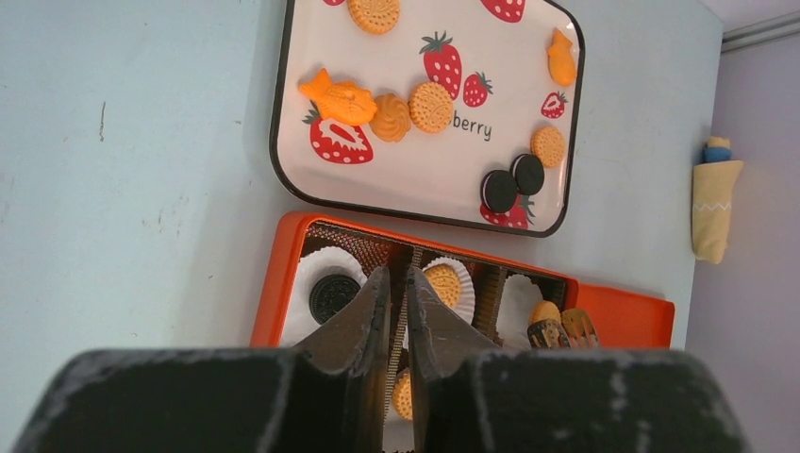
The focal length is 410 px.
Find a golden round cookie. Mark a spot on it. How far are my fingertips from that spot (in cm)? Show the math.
Where the fingertips would meet: pixel (397, 276), depth ≈ 14.9 cm
Golden round cookie: pixel (431, 108), depth ≈ 37.7 cm
Forward = object depth - fingertip depth = 37.7 - 14.9 = 22.8 cm
Right of the fingertips ≈ 2.9 cm
Down from the fingertips ≈ -13.0 cm
Total distance = √(forward² + right² + down²) = √(22.8² + 2.9² + (-13.0)²) = 26.4 cm
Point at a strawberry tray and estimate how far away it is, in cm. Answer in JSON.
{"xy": [471, 44], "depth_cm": 41.2}
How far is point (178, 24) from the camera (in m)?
0.278
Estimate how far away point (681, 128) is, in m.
0.653
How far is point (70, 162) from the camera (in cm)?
25.3
